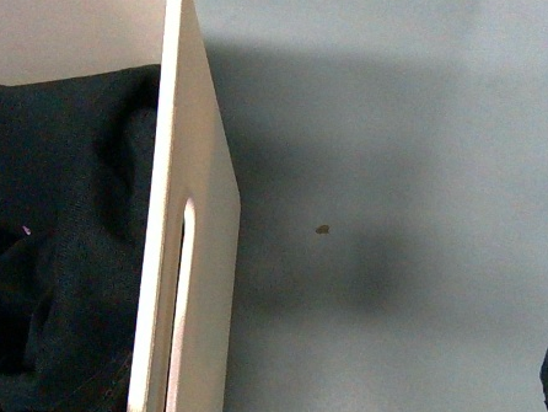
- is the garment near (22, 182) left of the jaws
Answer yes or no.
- Yes
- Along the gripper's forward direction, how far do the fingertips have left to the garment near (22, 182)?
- Estimated 14.8 centimetres.
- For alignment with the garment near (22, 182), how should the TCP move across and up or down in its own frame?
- It's 14.0 centimetres to the left and 2.1 centimetres down in the gripper's frame.
